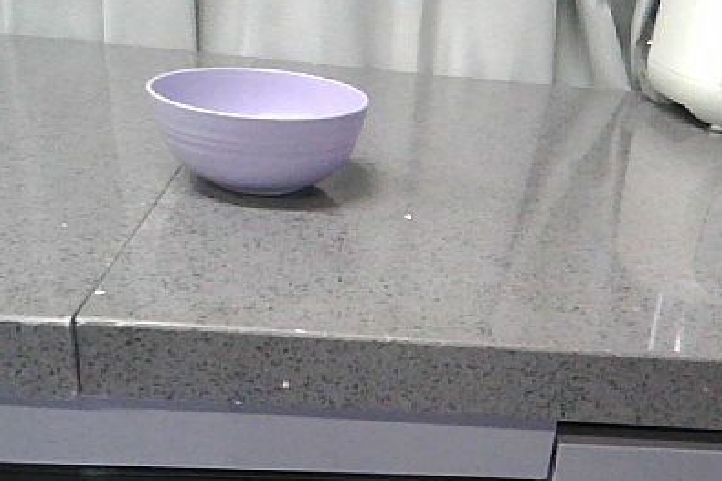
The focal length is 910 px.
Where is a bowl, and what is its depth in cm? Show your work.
Pixel: (254, 130)
Edge pixels: (159, 124), (357, 138)
Size in pixels = sqrt((357 - 159)**2 + (138 - 124)**2) = 198 px
Physical size ~ 11.6 cm
Distance from the camera = focal length * physical size / size in pixels = 910 * 11.6 / 198 = 53.3 cm
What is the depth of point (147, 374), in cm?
41.3
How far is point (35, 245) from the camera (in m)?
0.47
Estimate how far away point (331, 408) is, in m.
0.44
